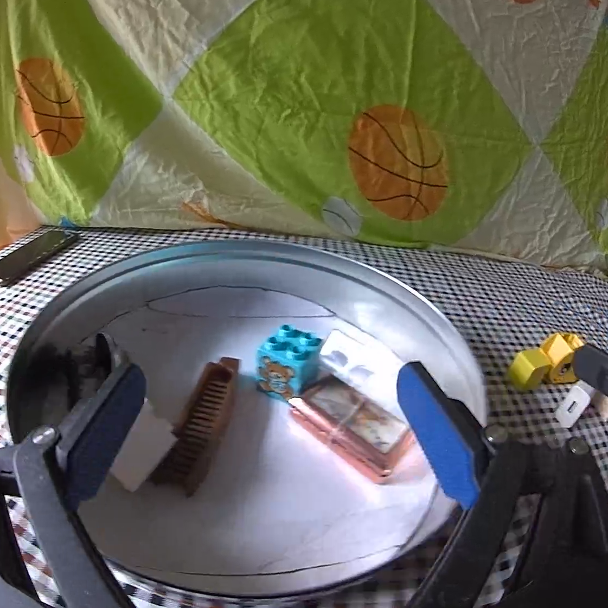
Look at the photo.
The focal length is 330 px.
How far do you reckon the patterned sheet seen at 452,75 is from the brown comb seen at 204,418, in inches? ~18.8 in
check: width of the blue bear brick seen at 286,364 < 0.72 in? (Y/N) N
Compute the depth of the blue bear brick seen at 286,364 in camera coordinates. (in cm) ~19.0 cm
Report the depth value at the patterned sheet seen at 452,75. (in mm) ~336 mm
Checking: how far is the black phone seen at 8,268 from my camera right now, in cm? ~33.4 cm
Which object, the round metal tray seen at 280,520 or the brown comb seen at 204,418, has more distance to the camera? The brown comb
